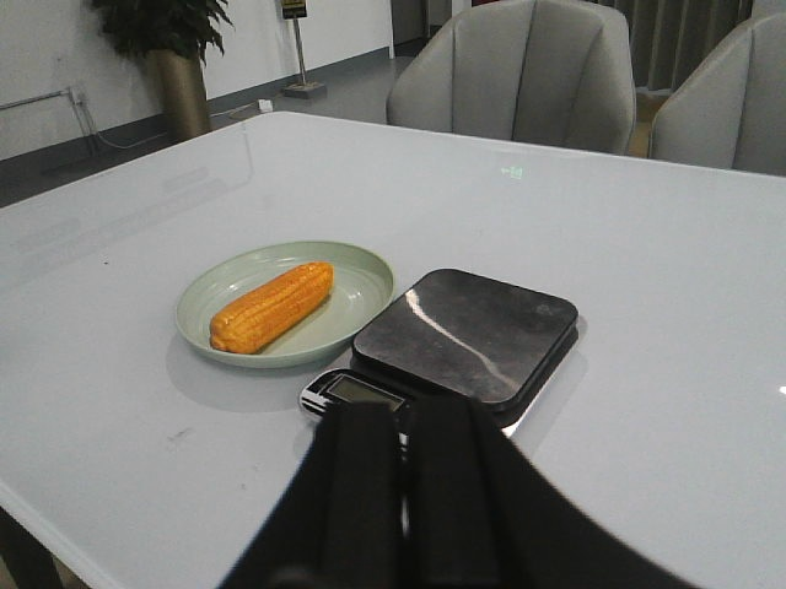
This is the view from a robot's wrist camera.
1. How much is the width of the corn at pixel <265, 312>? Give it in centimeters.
4.4
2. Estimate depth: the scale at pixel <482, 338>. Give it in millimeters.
448
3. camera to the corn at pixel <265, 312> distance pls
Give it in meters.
0.501
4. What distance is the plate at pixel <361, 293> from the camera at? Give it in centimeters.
57.3
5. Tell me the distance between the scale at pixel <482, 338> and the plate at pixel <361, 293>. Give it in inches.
6.3
